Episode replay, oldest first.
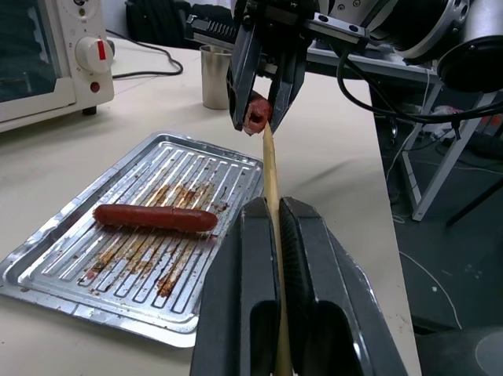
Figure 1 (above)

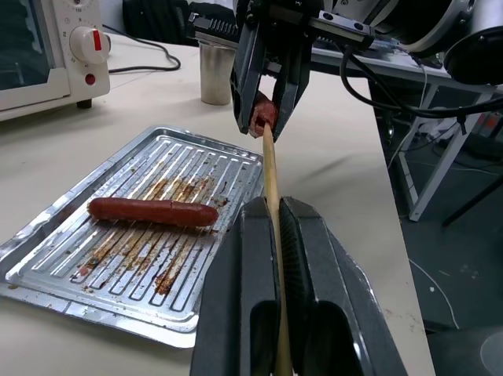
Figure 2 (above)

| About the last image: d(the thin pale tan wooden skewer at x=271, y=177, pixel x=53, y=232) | 17.7 cm. |
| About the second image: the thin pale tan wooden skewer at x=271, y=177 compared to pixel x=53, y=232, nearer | The thin pale tan wooden skewer at x=271, y=177. |
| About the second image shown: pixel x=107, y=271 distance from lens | 19.1 cm. |
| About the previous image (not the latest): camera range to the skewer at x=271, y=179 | 10.9 cm. |
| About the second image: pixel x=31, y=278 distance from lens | 17.7 cm. |
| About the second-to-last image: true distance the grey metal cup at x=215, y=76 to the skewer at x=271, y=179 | 38.8 cm. |
